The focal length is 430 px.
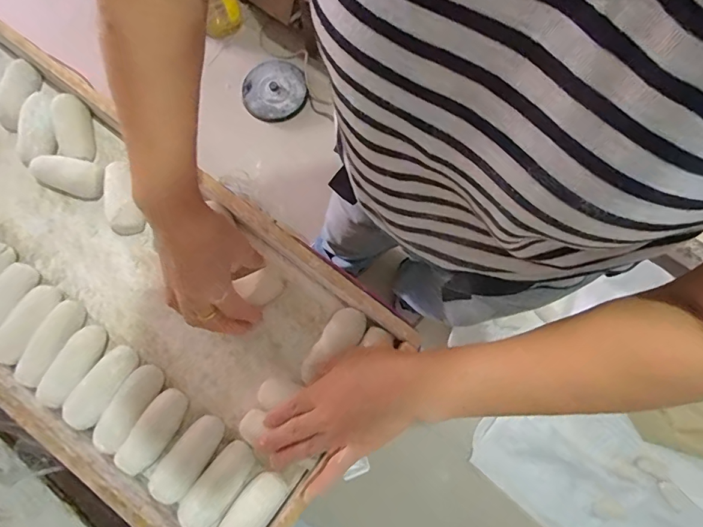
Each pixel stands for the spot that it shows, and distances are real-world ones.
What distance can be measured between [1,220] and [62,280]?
108 mm

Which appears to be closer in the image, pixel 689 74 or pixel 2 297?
pixel 689 74

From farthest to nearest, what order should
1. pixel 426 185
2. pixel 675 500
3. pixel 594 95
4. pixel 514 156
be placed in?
1. pixel 675 500
2. pixel 426 185
3. pixel 514 156
4. pixel 594 95

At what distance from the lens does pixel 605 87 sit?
17.8 cm

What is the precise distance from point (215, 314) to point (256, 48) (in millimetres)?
1269

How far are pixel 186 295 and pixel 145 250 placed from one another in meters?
0.149

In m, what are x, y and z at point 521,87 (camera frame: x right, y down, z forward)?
(0.078, -0.081, 0.199)

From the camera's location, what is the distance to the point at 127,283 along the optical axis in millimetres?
494

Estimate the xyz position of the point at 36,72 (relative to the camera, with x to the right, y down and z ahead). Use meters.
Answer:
(-0.386, -0.233, 0.531)

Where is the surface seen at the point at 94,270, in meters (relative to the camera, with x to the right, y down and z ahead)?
(-0.294, 0.008, 0.498)

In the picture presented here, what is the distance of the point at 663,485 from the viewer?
3.676 feet

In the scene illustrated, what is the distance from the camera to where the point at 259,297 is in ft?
1.517

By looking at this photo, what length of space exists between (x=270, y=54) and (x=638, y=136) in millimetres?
1500

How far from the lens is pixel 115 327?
0.479 metres

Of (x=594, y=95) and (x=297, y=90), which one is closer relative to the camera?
(x=594, y=95)

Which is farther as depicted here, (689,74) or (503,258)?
(503,258)

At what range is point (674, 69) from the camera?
0.533 feet

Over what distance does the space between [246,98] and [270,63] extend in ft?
0.455

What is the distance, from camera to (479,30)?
0.193m

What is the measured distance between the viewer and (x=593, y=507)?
3.654 ft

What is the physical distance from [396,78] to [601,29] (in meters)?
0.092

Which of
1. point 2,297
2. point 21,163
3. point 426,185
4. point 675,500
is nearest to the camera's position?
point 426,185

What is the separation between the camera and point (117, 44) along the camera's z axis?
30.0 cm
